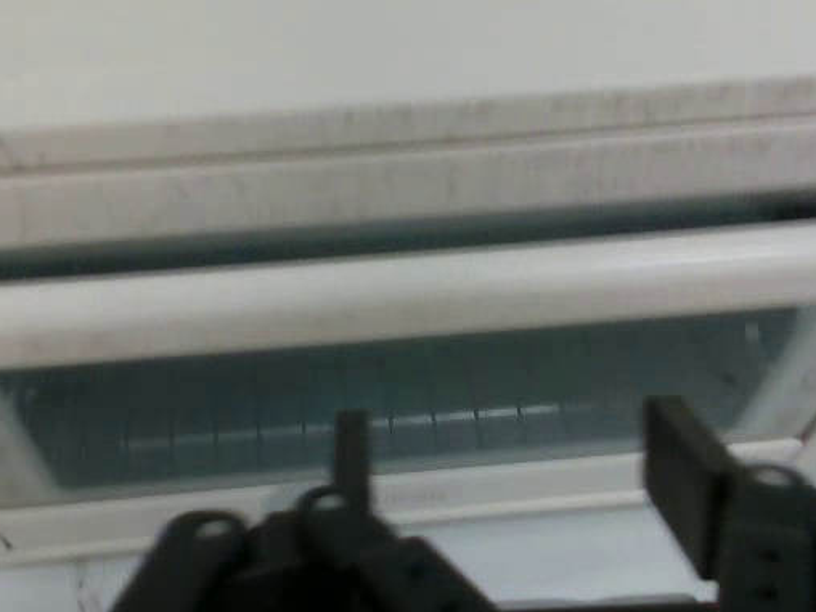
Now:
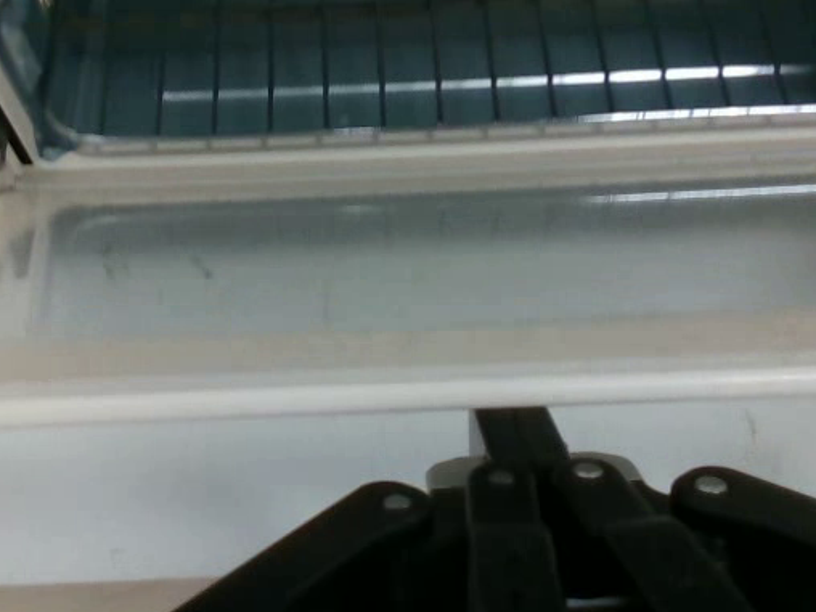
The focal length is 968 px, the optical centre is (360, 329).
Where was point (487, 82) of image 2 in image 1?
[389, 421]
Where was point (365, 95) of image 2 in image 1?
[292, 435]
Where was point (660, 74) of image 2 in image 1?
[523, 411]
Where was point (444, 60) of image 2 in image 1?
[354, 402]
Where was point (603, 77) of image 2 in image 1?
[479, 415]
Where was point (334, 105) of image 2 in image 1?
[268, 445]
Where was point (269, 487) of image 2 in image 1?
out of view
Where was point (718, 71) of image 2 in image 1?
[567, 407]
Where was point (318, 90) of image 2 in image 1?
[254, 432]
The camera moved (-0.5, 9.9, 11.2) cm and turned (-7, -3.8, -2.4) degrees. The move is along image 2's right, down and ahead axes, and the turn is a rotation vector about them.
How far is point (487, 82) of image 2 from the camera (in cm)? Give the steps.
Match in image 1: (389, 421)
Lens distortion: small
Without the rotation = (389, 421) rotated by (7, 3.8, 2.4) degrees = (452, 305)
Disparity in y = 305 − 82 = 223 px
Pixels from centre = 305 − 329 = -24 px
Depth = (focal length × move down − pixels from centre × move ahead) ÷ disparity = (968 × 9.9 − (-24) × 11.2) ÷ 223 = (9583.2 − (-268.8)) ÷ 223 = 9852 ÷ 223 = 44.2 cm
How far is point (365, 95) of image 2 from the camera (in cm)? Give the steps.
Match in image 1: (292, 435)
Lens distortion: small
Without the rotation = (292, 435) rotated by (7, 3.8, 2.4) degrees = (355, 315)
Disparity in y = 315 − 95 = 220 px
Pixels from centre = 315 − 329 = -14 px
Depth = (focal length × move down − pixels from centre × move ahead) ÷ disparity = (968 × 9.9 − (-14) × 11.2) ÷ 220 = (9583.2 − (-156.8)) ÷ 220 = 9740 ÷ 220 = 44.3 cm
